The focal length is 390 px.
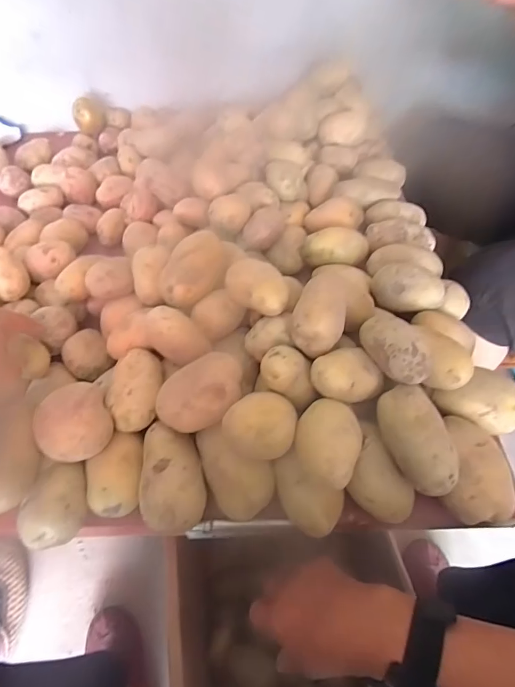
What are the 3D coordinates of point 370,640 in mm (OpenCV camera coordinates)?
(78, 205, 267)

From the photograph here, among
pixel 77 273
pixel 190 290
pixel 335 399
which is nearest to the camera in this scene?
pixel 335 399

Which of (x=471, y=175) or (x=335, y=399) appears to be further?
(x=471, y=175)

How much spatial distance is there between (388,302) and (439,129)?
0.562 meters

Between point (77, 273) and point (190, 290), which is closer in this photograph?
point (190, 290)

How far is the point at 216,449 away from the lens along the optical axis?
0.347 m

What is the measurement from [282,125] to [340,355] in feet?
1.428

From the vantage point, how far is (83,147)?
2.339 ft

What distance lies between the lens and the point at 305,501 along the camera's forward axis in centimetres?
32.3

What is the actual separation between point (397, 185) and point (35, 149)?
0.629 metres

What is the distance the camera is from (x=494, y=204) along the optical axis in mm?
715

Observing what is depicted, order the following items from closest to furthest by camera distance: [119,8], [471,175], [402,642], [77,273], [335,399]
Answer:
[402,642] < [335,399] < [77,273] < [119,8] < [471,175]

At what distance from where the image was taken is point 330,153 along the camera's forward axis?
64.4 cm

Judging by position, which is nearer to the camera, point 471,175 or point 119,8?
point 119,8

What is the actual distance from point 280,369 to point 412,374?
0.110m

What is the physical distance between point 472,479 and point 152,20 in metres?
0.846

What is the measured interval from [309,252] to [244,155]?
20.3 centimetres

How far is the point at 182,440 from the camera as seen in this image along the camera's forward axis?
0.360m

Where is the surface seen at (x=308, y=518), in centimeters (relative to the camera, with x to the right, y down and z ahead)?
(4.2, 14.4, 32.2)

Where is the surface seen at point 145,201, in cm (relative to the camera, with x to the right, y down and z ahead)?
(-15.8, -20.0, 55.9)

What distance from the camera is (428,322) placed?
412mm

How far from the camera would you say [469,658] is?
0.238m

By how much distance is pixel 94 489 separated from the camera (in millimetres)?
336
